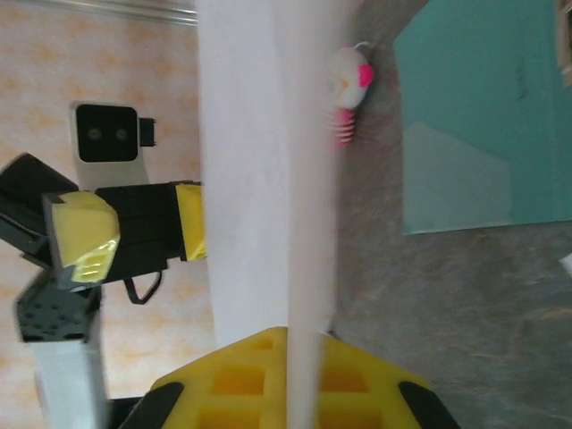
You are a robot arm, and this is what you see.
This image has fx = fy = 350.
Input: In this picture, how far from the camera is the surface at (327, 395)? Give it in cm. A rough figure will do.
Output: 6 cm.
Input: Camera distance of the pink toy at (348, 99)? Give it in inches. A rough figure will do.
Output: 25 in.
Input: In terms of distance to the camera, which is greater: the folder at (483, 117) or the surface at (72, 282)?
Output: The folder at (483, 117).
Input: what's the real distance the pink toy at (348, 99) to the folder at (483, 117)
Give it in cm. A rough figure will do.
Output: 30 cm.
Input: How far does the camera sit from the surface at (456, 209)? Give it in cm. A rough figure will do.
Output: 41 cm.
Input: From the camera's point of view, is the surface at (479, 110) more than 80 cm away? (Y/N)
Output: N.
